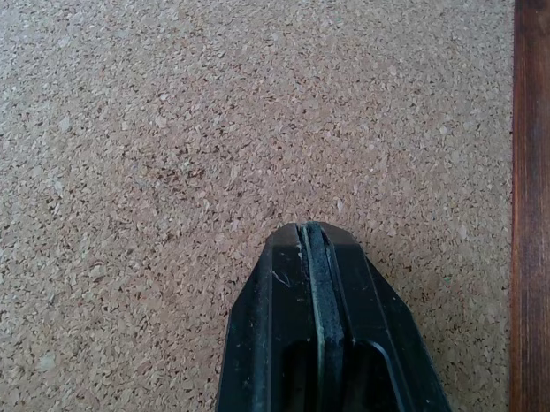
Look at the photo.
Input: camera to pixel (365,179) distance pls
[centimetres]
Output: 11.4 cm
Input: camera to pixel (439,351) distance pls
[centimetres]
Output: 9.7 cm
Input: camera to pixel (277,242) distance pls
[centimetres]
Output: 8.5 cm
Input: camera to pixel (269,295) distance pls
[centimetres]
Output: 6.7 cm
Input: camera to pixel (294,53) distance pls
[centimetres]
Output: 13.2 cm
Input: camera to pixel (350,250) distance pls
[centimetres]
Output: 7.7 cm
